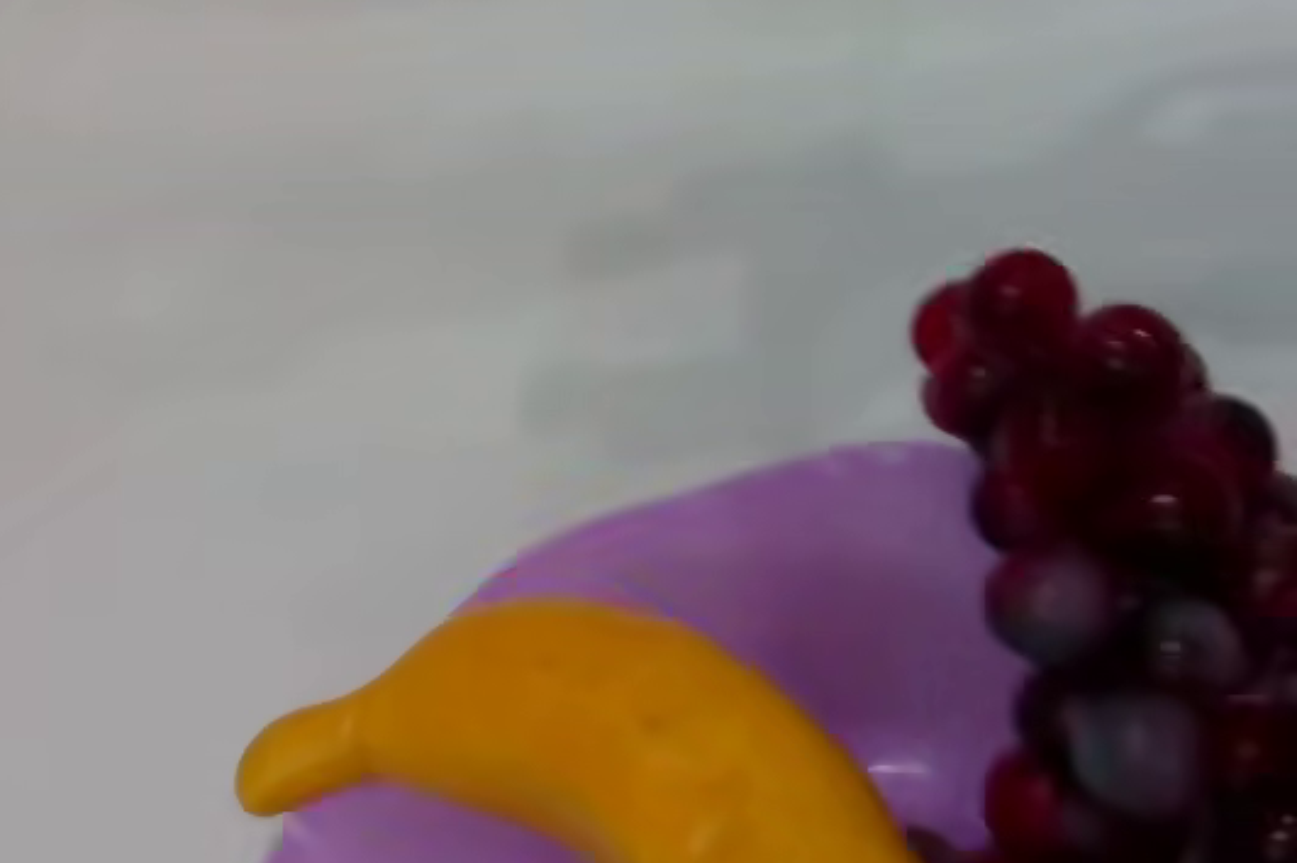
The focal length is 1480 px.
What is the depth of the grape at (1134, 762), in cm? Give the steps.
Physical size ≈ 1.7 cm
Edge pixels: (1134, 693), (1134, 815)
Size in the image = 815 - 693 = 122 px
Distance = focal length × physical size / size in the image = 1480 × 1.7 / 122 = 20.6 cm
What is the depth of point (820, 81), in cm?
47.1
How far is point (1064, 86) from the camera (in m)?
0.439
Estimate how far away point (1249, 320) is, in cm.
37.9
